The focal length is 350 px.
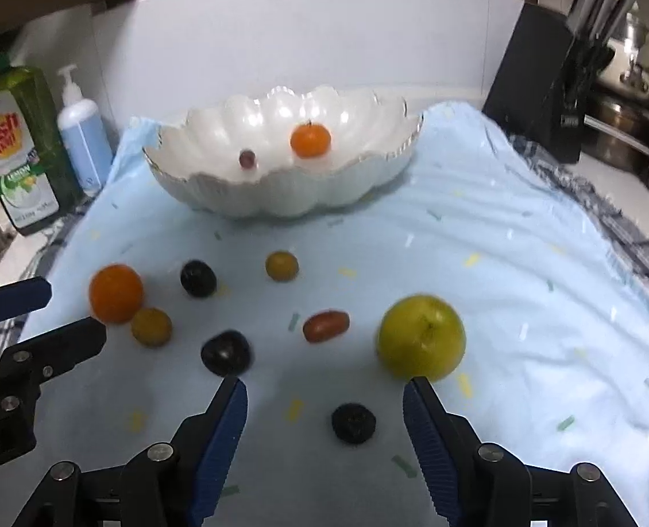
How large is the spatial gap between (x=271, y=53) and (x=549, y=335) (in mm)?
463

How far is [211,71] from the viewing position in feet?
1.370

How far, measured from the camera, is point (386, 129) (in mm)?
376

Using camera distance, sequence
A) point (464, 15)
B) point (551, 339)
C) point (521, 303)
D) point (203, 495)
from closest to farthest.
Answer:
point (203, 495), point (551, 339), point (521, 303), point (464, 15)

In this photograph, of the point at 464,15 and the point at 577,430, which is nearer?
the point at 577,430

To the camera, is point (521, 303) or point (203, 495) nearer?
point (203, 495)

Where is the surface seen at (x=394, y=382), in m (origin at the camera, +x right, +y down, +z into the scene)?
(0.040, 0.067, 0.188)

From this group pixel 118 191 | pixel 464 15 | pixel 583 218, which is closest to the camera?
pixel 583 218

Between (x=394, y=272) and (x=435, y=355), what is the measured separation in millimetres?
100

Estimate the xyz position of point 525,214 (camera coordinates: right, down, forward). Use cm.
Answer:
(19.9, -5.1, 30.9)

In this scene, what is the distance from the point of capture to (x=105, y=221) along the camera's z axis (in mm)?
344

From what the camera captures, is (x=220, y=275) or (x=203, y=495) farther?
(x=220, y=275)

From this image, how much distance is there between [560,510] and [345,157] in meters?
0.382

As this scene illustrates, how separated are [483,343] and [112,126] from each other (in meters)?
0.523

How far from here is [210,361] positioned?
188 mm

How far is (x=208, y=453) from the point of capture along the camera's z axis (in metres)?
0.072

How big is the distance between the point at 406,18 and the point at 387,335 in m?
0.484

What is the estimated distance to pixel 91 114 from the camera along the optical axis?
347 mm

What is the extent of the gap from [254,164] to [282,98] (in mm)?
127

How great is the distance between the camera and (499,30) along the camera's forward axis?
1.489ft

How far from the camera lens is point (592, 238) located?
10.68 inches

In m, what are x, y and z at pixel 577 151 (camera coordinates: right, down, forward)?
(0.379, -0.177, 0.415)

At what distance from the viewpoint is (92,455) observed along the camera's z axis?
5.90 inches
